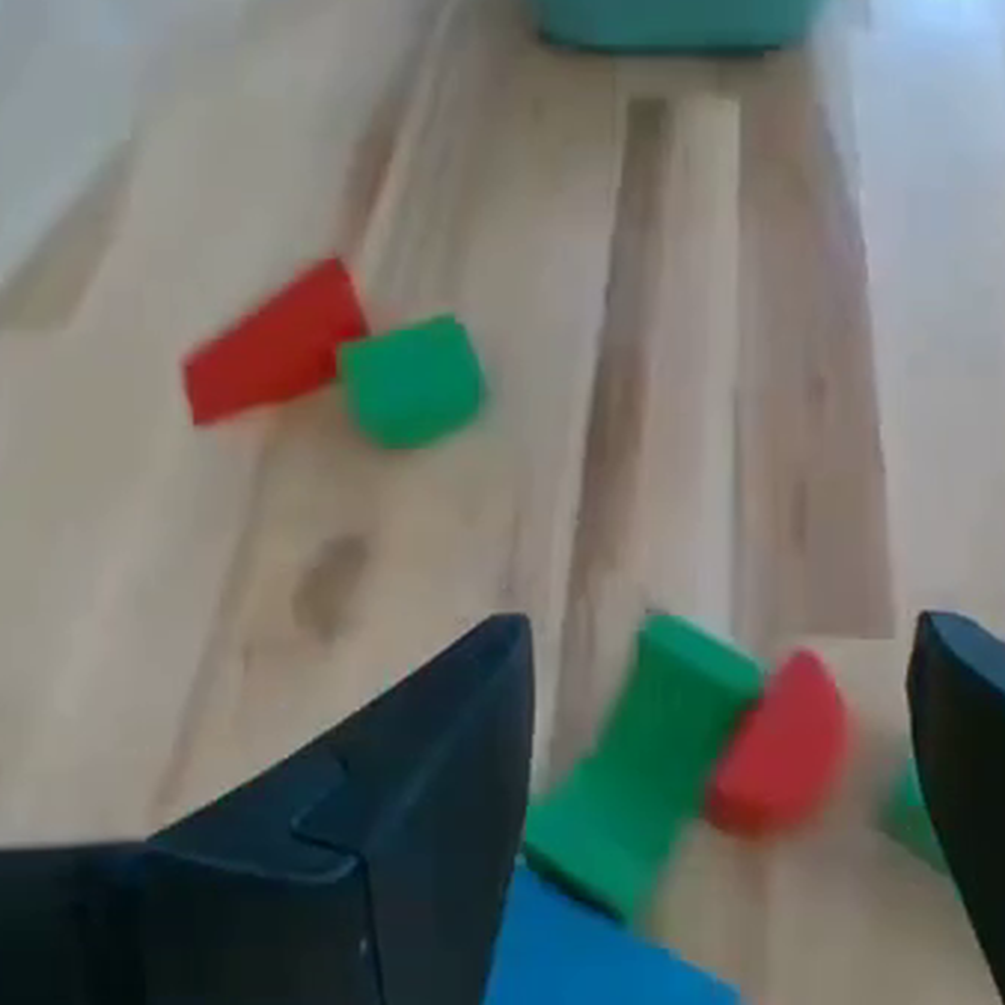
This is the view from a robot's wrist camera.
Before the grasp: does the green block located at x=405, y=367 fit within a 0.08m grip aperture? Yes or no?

yes

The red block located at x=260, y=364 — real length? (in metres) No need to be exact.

0.06m

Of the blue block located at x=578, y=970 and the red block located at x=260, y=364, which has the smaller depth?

the blue block

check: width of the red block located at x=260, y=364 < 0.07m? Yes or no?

yes

